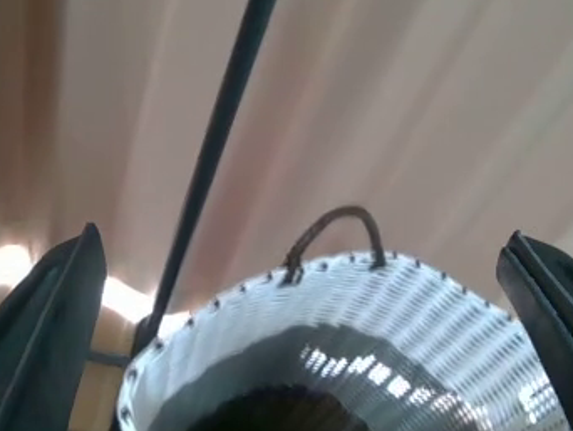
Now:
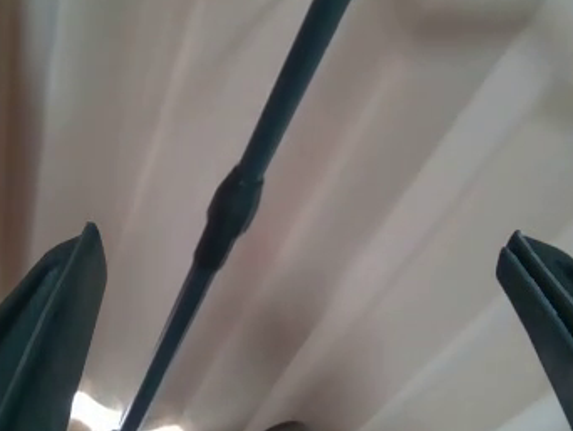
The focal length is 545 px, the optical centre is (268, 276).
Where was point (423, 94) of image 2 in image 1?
out of view
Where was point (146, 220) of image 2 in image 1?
[173, 32]
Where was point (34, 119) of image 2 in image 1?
out of view
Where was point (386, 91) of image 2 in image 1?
out of view
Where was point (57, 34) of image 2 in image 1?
out of view
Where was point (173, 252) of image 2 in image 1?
[203, 73]
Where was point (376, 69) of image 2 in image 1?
out of view
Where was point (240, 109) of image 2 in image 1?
out of view
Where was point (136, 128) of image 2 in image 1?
out of view
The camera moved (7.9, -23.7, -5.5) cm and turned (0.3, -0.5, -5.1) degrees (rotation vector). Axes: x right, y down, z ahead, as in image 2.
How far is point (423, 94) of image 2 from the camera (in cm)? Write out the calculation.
Match in image 1: out of view, so can't triangulate
Depth by eye ≈ 55.1 cm
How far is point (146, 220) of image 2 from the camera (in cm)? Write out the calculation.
Match in image 1: (173, 32)
Lens distortion: small
Without the rotation = (173, 32) rotated by (-0.3, 0.5, 5.1) degrees = (200, 28)
Shift in y = 28 - 220 = -192 px
Pixels from centre = 28 - 276 = -248 px
Depth = (focal length * move down - pixels from centre * move ahead) / shift = (545 * (-23.7) - (-248) * (-5.5)) / (-192) = (-12916.5 - 1364) / (-192) = -14280.5 / (-192) = 74.4 cm
